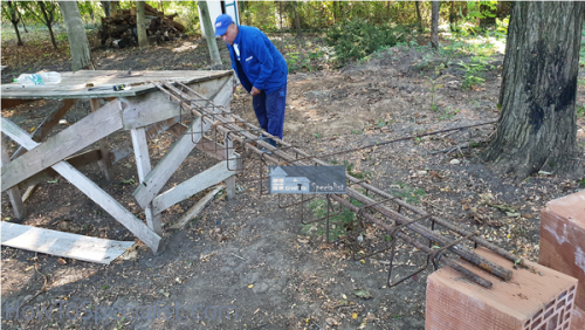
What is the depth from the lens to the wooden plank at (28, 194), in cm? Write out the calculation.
Edges: (35, 184), (23, 202)
Physical size across the line of sight ≈ 30.3 cm
Size in the image = √((35 - 23)² + (202 - 184)²) = 22 px
Focal length ≈ 400 px
Distance from the camera = focal length × physical size / size in the image = 400 × 30.3 / 22 = 550.9 cm
